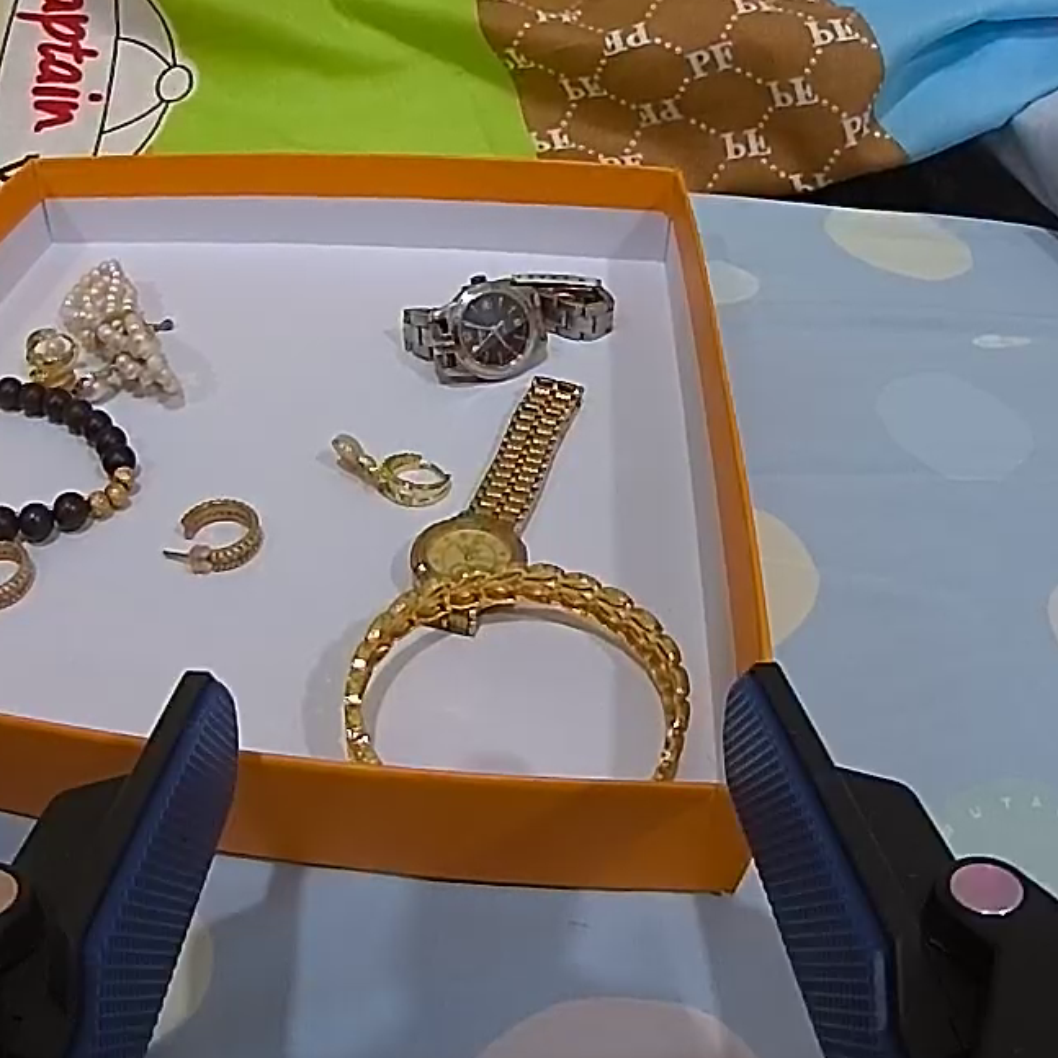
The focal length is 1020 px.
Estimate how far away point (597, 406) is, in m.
0.245
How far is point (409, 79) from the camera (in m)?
0.391
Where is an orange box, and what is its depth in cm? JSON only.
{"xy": [288, 268], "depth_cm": 29.6}
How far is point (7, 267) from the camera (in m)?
0.287
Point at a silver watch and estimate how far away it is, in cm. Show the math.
Pixel: (496, 327)
Opposite edges: (507, 277), (510, 377)
Size in pixels = sqrt((510 - 507)^2 + (377 - 277)^2) = 100 px
True size: about 2.5 cm
Depth = focal length * true size / size in pixels = 1020 * 2.5 / 100 = 25.5 cm
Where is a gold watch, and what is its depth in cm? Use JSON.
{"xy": [470, 542], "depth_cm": 20.1}
